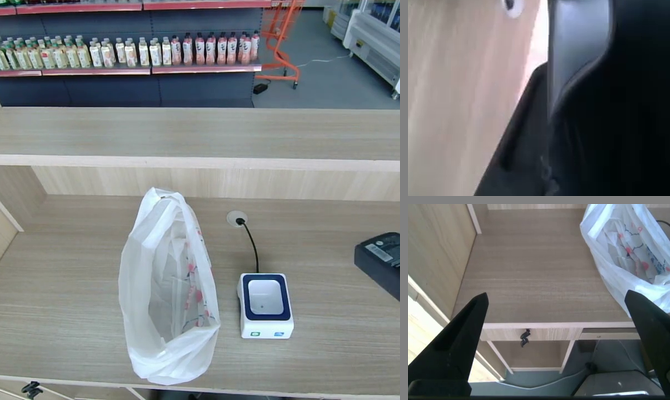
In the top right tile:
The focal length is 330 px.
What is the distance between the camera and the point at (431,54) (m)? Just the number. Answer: 0.408
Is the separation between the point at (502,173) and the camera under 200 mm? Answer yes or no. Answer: yes
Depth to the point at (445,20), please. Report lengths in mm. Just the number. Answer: 419
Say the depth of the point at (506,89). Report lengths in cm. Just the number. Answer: 56.1
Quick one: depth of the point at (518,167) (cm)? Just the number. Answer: 8.5
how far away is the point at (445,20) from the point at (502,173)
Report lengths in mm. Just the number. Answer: 370
